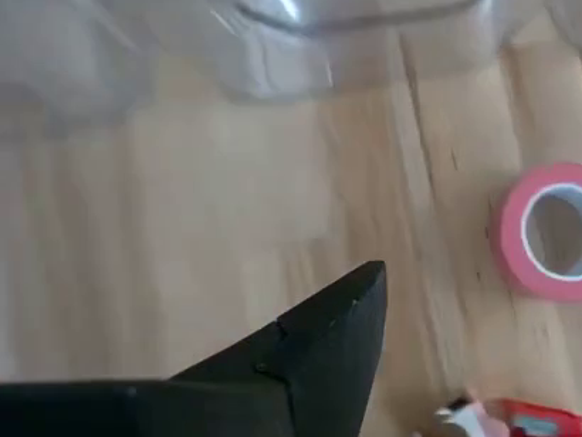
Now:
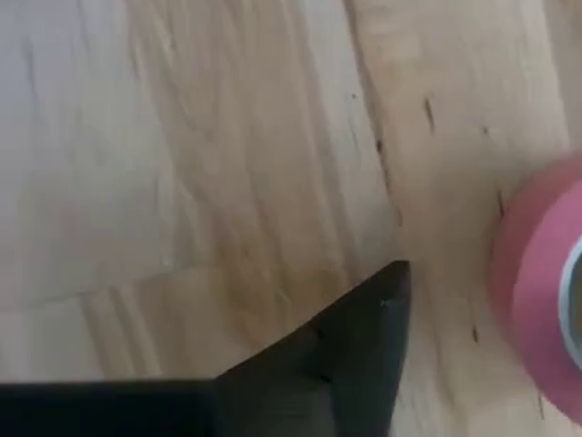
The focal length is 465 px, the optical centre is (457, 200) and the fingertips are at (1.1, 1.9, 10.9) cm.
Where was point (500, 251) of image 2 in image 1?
[490, 228]
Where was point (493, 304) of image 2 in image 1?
[490, 255]
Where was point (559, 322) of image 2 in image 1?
[524, 245]
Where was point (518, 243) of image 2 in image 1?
[498, 215]
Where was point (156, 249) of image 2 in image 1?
[318, 222]
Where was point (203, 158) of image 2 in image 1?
[344, 182]
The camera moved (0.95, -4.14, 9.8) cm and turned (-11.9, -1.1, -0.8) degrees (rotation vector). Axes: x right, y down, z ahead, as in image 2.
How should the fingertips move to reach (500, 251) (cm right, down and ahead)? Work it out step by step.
In image 1: (490, 228)
Lens distortion: small
With the camera's turn undone = (490, 228) rotated by (11.9, 1.1, 0.8) degrees = (500, 131)
Shift in y = 131 − 251 = -120 px
Pixels from centre = 131 − 200 = -69 px
Depth = (focal length × move down − pixels from centre × move ahead) / shift = (465 × (-4.14) − (-69) × 9.8) / (-120) = (-1925.1 − (-676.2)) / (-120) = -1248.9 / (-120) = 10.4 cm
Right of the camera = (x − centre x) × depth / focal length = (500 − 457) × 10.4 / 465 = 1.0 cm
Down from the camera = (y − centre y) × depth / focal length = (251 − 200) × 10.4 / 465 = 1.1 cm
From the fingertips = (right, down, depth) − fingertips = (1.0, 1.1, 10.4) − (1.1, 1.9, 10.9) = (-0.1, -0.8, -0.5) cm
Between the fingers? yes
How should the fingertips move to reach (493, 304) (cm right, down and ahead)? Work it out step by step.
In image 1: (490, 255)
Lens distortion: small
With the camera's turn undone = (490, 255) rotated by (11.9, 1.1, 0.8) degrees = (499, 159)
Shift in y = 159 − 304 = -145 px
Pixels from centre = 159 − 200 = -41 px
Depth = (focal length × move down − pixels from centre × move ahead) / shift = (465 × (-4.14) − (-41) × 9.8) / (-145) = (-1925.1 − (-401.8)) / (-145) = -1523.3 / (-145) = 10.5 cm
Right of the camera = (x − centre x) × depth / focal length = (493 − 457) × 10.5 / 465 = 0.8 cm
Down from the camera = (y − centre y) × depth / focal length = (304 − 200) × 10.5 / 465 = 2.3 cm
From the fingertips = (right, down, depth) − fingertips = (0.8, 2.3, 10.5) − (1.1, 1.9, 10.9) = (-0.3, 0.4, -0.4) cm
Between the fingers? yes
